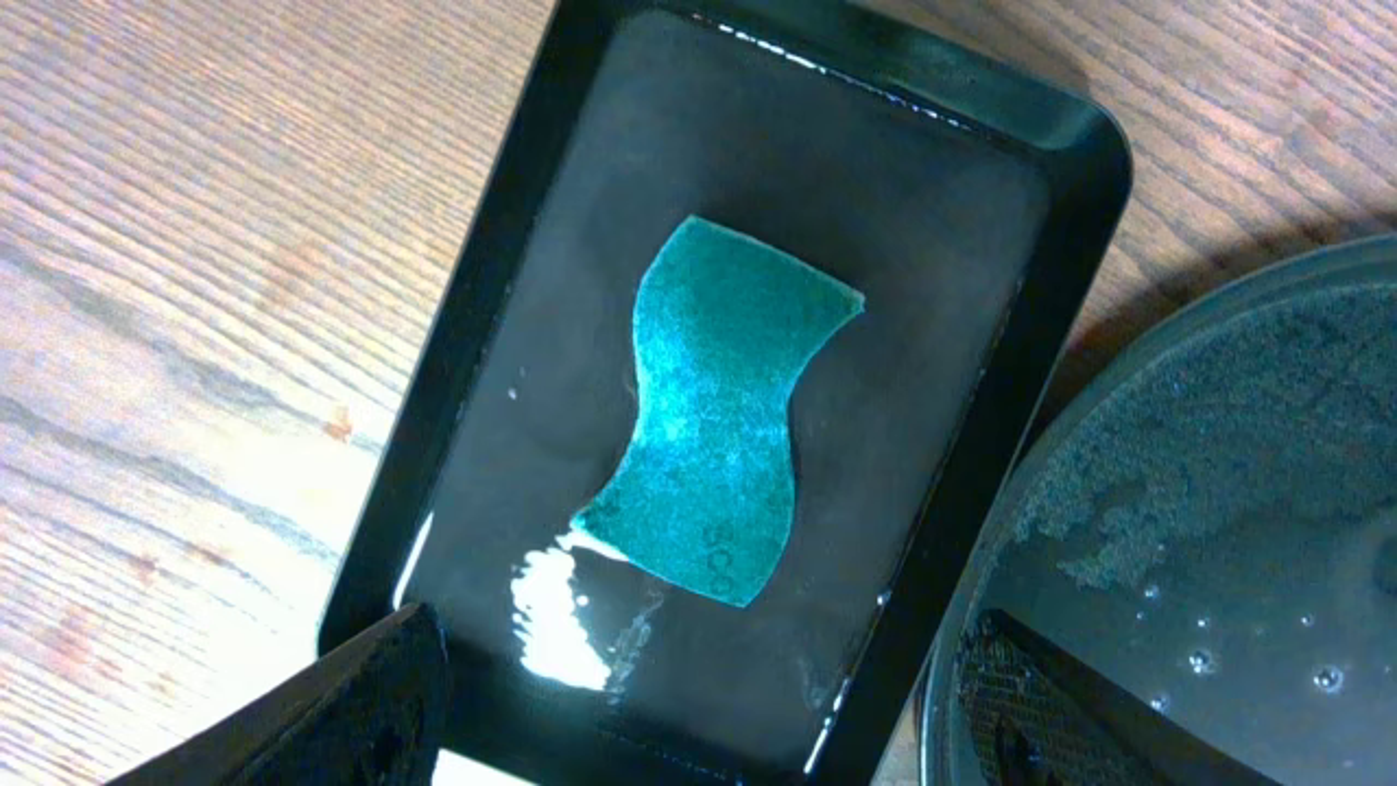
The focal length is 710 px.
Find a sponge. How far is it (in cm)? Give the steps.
Position in the image: (738, 308)
Edge pixels: (661, 578), (767, 245)
Span in the image = √((767 − 661)² + (578 − 245)²) = 349 px
Real span ≈ 11.7 cm
Distance from the camera = focal length × real span ÷ span in the image = 710 × 11.7 ÷ 349 = 23.8 cm
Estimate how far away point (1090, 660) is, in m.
0.27
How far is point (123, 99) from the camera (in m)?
0.26
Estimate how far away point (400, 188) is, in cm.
26.0
